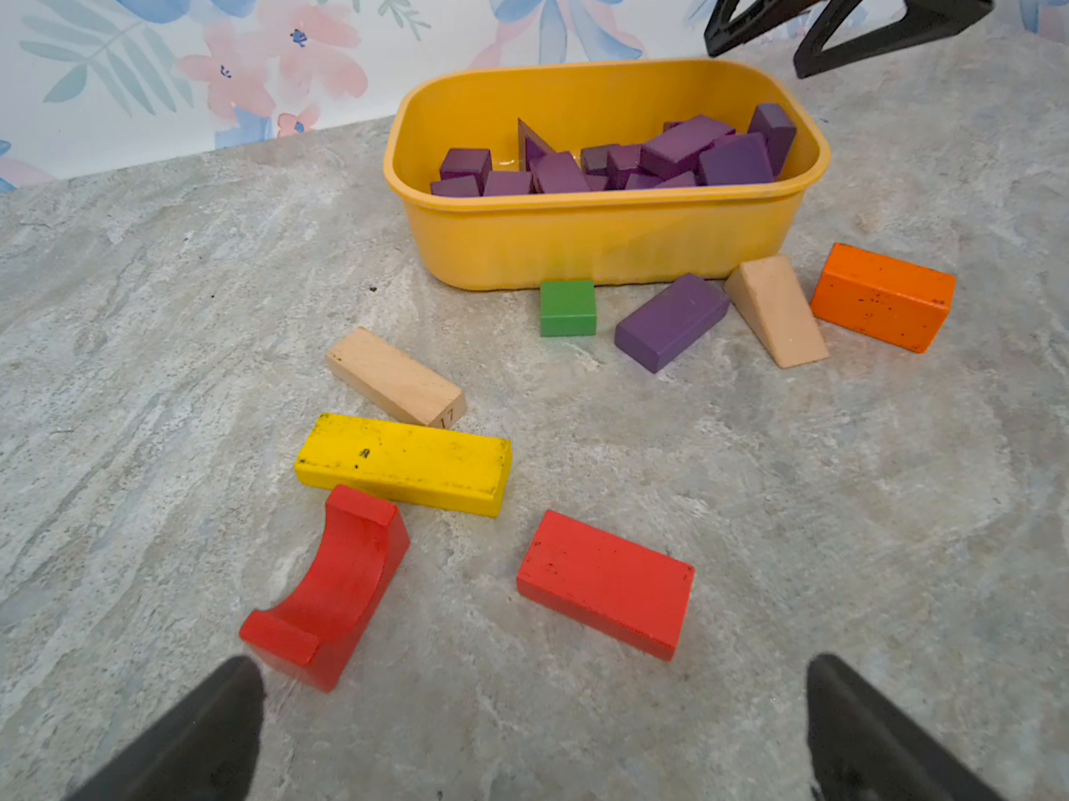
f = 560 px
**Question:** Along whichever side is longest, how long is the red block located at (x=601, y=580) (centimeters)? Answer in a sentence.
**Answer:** I'd put the red block located at (x=601, y=580) at 5.9 cm.

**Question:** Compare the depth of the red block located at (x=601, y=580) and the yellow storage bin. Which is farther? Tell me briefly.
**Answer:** The yellow storage bin, by depth.

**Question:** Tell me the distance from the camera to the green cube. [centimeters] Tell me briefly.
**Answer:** Somewhere near 30.9 cm.

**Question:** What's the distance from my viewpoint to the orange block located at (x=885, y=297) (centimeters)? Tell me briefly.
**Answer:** Approximately 28.2 cm.

